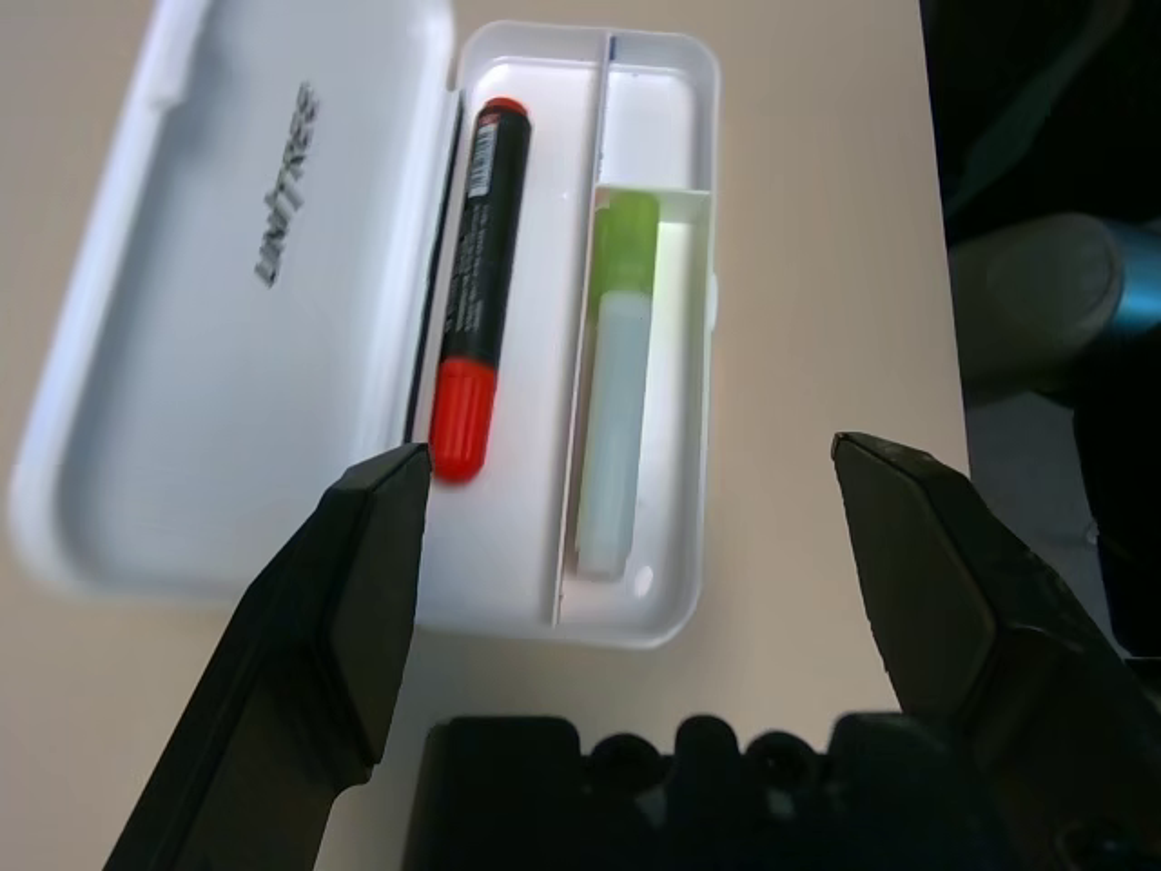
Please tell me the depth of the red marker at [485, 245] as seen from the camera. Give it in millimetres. 212 millimetres
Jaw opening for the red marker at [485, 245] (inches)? 0.6 inches
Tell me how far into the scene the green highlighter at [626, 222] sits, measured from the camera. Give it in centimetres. 22.9 centimetres
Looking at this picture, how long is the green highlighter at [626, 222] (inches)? 4.7 inches
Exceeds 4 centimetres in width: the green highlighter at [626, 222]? No
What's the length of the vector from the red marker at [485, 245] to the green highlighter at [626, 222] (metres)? 0.048 metres
